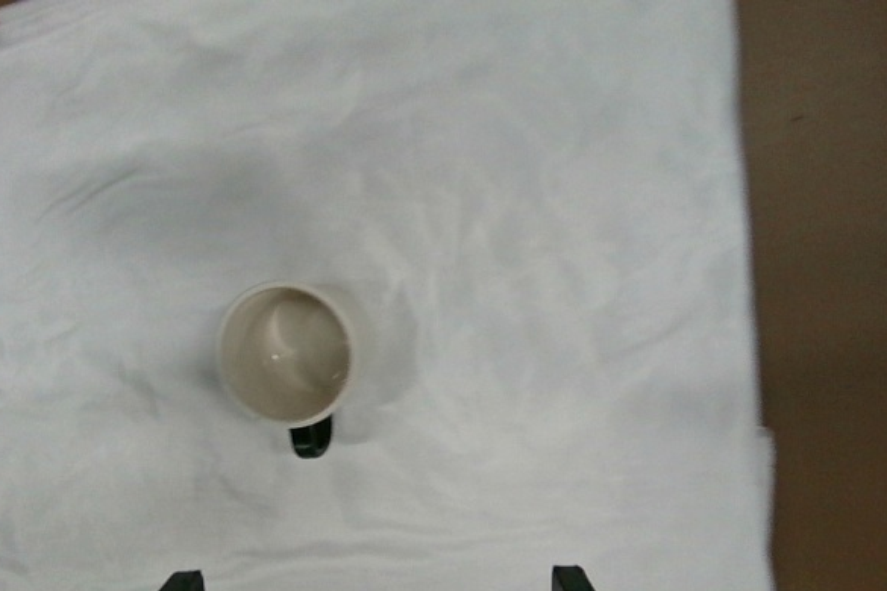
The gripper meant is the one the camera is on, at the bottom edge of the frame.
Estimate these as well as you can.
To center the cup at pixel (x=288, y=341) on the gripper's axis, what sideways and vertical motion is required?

You'd move 87 millimetres left and 45 millimetres up.

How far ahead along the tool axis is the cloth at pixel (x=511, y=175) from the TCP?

Approx. 275 millimetres.

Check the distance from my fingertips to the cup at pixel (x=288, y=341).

313 millimetres from the fingertips.

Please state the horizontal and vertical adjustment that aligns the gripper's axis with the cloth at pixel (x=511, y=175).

Move 79 millimetres right and 166 millimetres up.

